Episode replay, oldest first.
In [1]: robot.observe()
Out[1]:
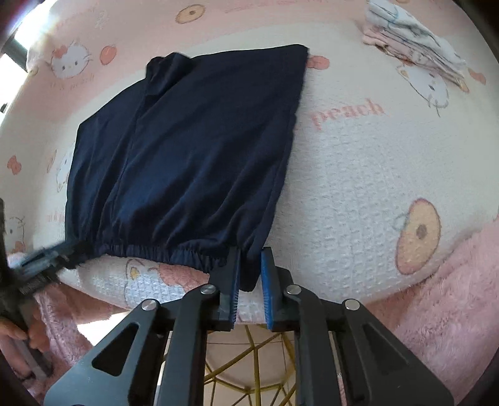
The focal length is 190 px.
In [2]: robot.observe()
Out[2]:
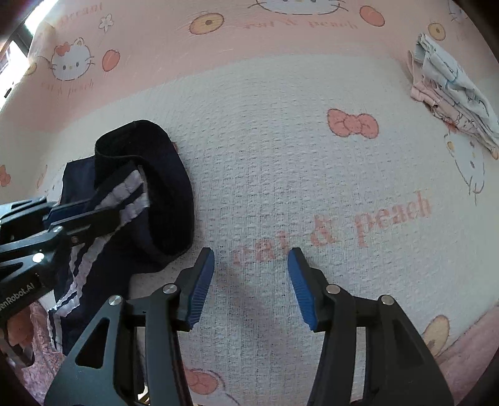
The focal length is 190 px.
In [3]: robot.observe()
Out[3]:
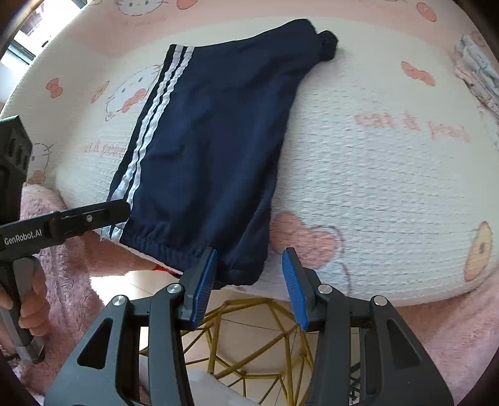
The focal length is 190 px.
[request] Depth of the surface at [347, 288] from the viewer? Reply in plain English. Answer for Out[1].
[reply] Its depth is about 107 millimeters.
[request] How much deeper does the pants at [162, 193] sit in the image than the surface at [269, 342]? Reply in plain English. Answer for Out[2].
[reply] 29 millimeters.
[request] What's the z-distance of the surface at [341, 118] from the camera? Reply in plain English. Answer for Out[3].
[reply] That's 144 millimeters.
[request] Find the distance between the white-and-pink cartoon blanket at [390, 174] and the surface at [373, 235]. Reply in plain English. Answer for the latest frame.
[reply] They're about 54 millimeters apart.
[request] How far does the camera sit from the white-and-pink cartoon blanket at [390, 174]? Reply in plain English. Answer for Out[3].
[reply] Depth: 126 millimeters.
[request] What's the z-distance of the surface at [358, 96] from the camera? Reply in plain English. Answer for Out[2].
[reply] 165 millimeters or so.
